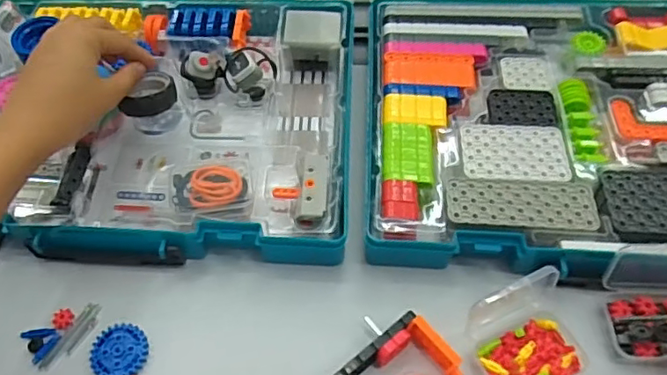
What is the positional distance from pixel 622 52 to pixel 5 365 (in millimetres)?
542

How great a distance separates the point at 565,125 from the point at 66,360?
40.9 cm

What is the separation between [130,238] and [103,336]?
0.233 ft

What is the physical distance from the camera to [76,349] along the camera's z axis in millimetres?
393

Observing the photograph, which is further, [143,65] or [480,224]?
[143,65]

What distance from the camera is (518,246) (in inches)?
15.79

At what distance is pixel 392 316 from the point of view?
0.40 metres

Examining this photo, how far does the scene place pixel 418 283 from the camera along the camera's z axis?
0.42 m

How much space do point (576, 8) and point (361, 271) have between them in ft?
1.02

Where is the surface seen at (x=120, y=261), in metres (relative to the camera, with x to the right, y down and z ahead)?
(-0.165, 0.057, 0.427)

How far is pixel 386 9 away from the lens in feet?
1.72

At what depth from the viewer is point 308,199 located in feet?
1.36

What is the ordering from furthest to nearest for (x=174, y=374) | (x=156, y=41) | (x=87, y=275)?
(x=156, y=41) > (x=87, y=275) > (x=174, y=374)

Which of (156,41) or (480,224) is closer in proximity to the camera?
(480,224)

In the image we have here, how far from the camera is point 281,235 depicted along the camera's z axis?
0.40 m

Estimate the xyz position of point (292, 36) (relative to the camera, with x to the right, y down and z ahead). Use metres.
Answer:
(-0.037, -0.137, 0.505)

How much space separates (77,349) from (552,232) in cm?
34.2

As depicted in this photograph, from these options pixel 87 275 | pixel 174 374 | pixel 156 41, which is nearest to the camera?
pixel 174 374

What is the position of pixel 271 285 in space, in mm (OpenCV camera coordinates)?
(-47, 73, 421)

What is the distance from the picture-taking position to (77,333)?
0.40 metres

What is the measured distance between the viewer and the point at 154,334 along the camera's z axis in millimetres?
398

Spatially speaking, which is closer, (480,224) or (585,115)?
(480,224)

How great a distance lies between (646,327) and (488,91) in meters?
0.20
